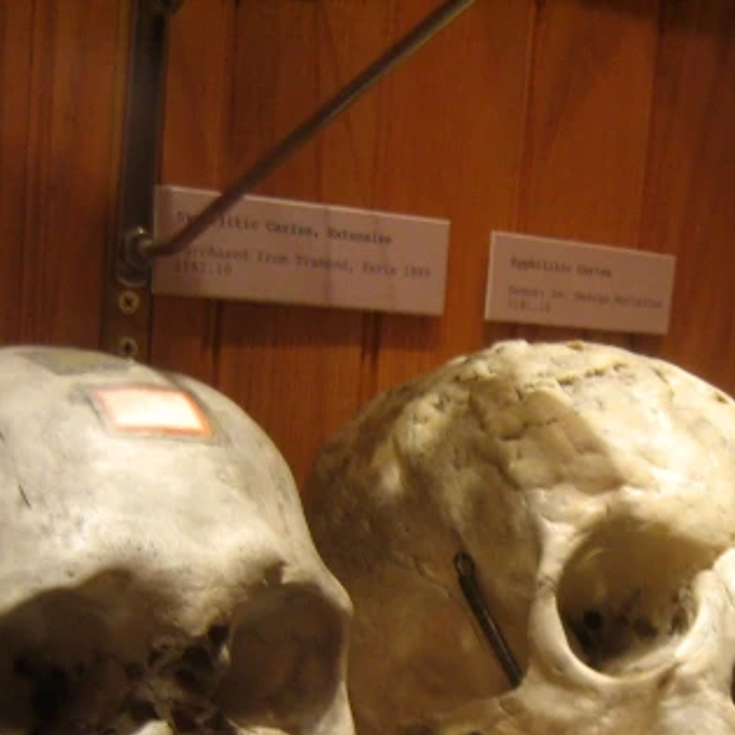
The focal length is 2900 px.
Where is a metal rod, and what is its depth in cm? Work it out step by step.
Pixel: (486, 617)
Opposite edges: (456, 554), (519, 684)
Size in pixels = √((519 - 456)² + (684 - 554)²) = 144 px
True size ≈ 4.2 cm
Depth = focal length · true size / size in pixels = 2900 · 4.2 / 144 = 84.6 cm
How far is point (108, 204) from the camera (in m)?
0.876
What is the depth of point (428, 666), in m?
0.861
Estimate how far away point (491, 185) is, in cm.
99.2
